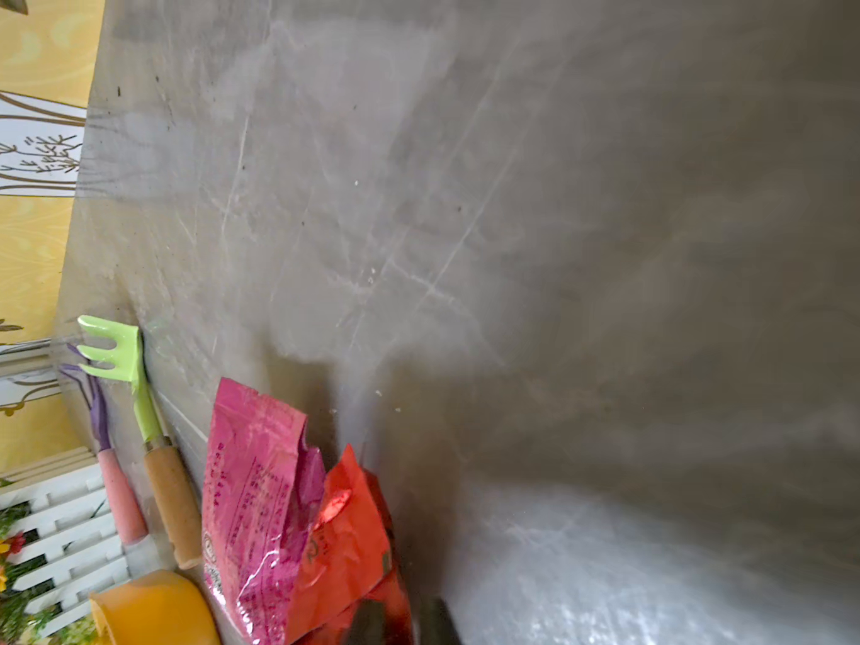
Which way, right or left, should the pink sachet at pixel (254, 496) be shifted to be centred horizontally in the image?
Answer: right
Which horizontal direction in the frame should the gripper slide to get away from the red sachet at pixel (344, 542)?
Answer: right
